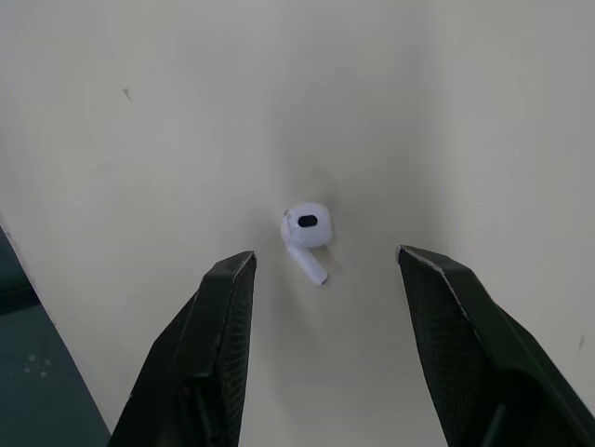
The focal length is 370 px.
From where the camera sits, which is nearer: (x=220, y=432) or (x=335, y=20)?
(x=220, y=432)

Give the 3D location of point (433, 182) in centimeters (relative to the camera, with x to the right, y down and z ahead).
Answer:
(4.4, -1.4, 11.7)

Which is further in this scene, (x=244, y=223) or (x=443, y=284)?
(x=244, y=223)

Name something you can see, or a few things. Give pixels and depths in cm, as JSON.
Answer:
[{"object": "loose earbud", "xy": [305, 228], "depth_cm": 11.1}]

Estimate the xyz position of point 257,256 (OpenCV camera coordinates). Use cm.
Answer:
(-1.3, 1.0, 11.8)

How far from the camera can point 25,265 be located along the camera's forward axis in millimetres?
117

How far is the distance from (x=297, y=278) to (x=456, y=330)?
0.060 metres

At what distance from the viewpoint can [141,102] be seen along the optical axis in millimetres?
107

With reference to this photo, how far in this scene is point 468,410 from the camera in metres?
0.065

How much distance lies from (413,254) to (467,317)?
3.3 centimetres

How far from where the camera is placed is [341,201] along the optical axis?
11.5 centimetres

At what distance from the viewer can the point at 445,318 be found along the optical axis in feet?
0.236

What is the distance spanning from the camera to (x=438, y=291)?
0.076m

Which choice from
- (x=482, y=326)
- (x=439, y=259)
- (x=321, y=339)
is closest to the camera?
(x=482, y=326)

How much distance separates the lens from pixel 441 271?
75 mm

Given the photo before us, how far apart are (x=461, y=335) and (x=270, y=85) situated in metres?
0.083

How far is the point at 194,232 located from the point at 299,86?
2.19 inches

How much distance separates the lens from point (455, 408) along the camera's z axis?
0.226 feet
